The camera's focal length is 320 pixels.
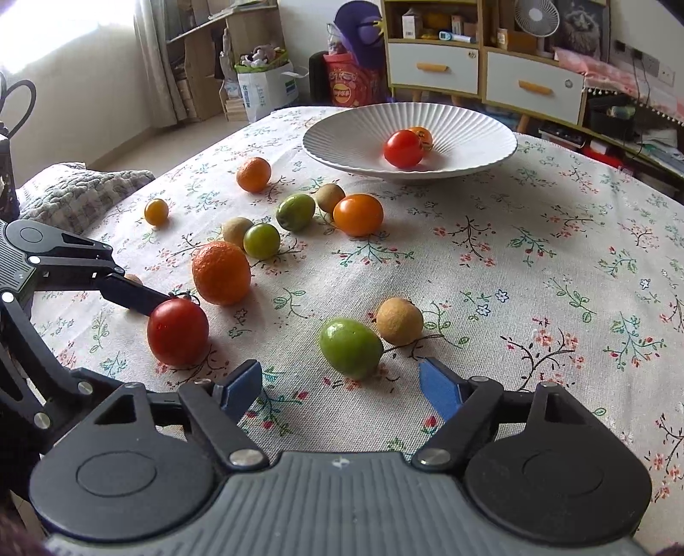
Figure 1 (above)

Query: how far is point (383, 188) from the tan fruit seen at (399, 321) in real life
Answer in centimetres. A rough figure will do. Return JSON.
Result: {"result_cm": 16}
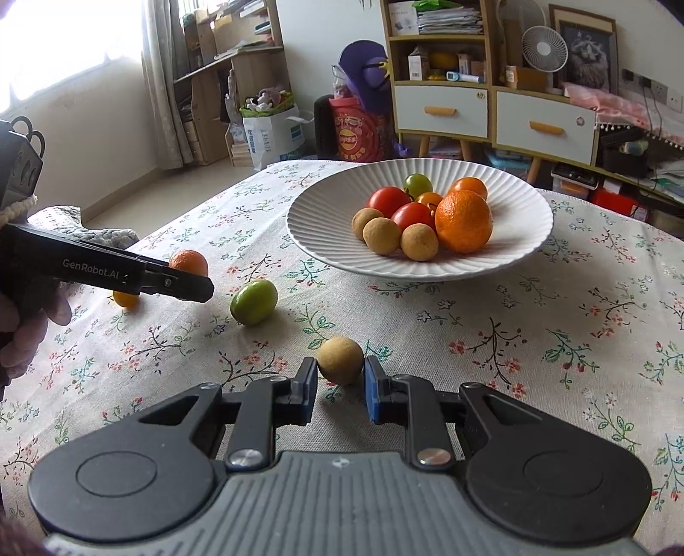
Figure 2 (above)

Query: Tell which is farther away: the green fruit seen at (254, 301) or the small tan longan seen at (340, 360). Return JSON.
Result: {"result": "green fruit"}
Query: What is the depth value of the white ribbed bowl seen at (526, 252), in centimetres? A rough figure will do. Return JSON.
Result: {"result_cm": 16}
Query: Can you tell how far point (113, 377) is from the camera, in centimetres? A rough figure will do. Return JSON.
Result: {"result_cm": 19}
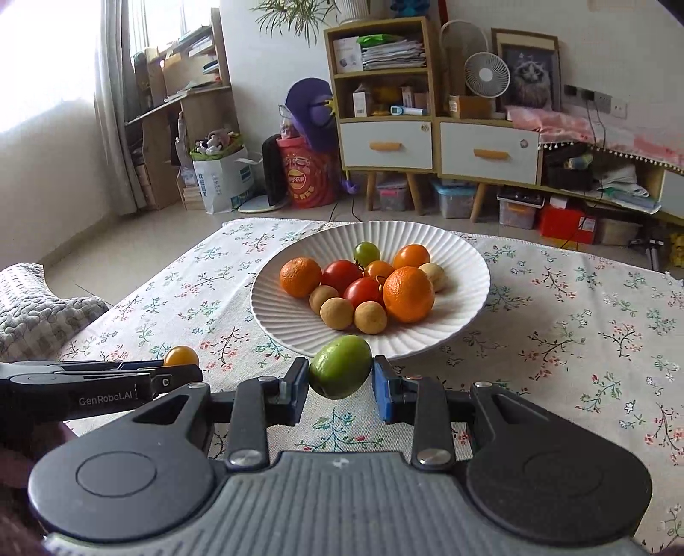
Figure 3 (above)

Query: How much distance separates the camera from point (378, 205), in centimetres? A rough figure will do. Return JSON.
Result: {"result_cm": 132}
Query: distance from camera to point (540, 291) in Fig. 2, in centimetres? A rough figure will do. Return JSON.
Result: {"result_cm": 20}
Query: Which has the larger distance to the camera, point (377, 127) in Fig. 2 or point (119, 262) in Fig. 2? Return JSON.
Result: {"result": "point (377, 127) in Fig. 2"}
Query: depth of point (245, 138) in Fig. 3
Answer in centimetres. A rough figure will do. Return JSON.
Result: {"result_cm": 162}
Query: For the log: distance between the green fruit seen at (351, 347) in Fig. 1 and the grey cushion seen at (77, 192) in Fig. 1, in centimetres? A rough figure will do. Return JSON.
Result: {"result_cm": 45}
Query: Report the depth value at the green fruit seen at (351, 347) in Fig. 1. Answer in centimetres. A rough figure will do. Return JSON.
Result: {"result_cm": 15}
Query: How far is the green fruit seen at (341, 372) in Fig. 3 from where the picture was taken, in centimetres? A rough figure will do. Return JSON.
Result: {"result_cm": 13}
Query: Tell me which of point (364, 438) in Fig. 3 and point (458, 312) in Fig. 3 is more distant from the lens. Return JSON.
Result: {"result": "point (458, 312) in Fig. 3"}
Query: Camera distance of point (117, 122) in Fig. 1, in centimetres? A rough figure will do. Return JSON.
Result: {"result_cm": 162}
